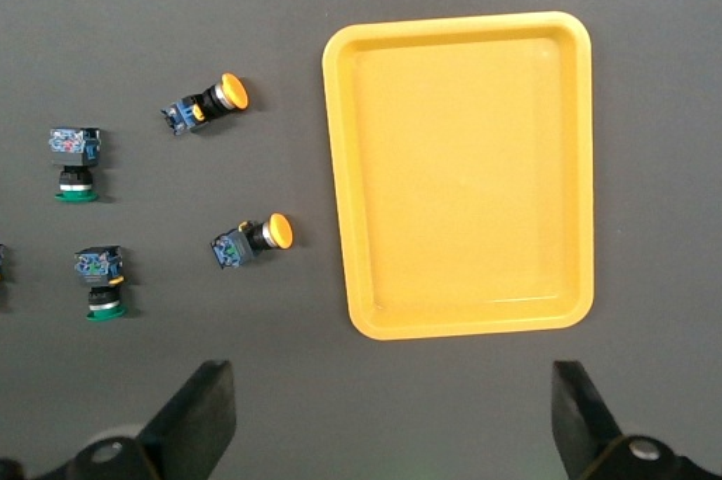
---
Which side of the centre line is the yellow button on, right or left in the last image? left
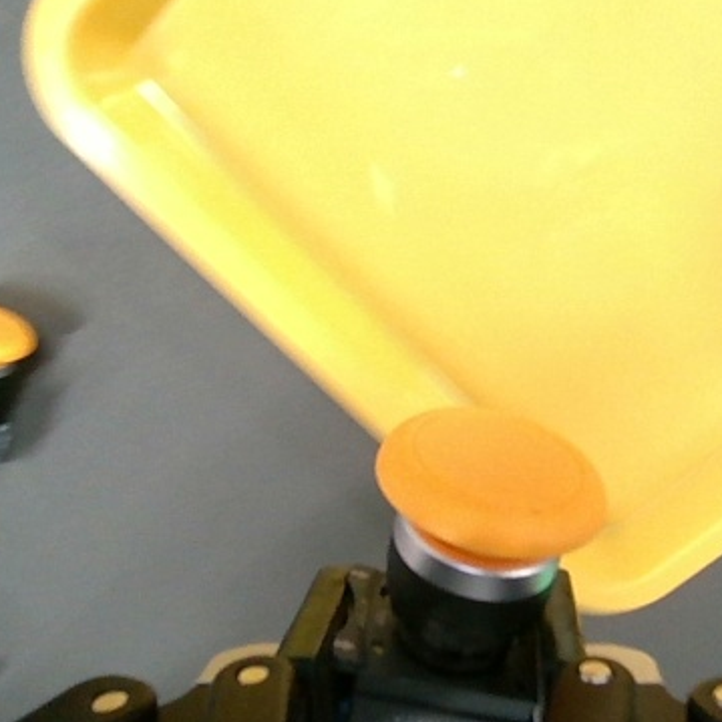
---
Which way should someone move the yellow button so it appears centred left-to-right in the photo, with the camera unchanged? left
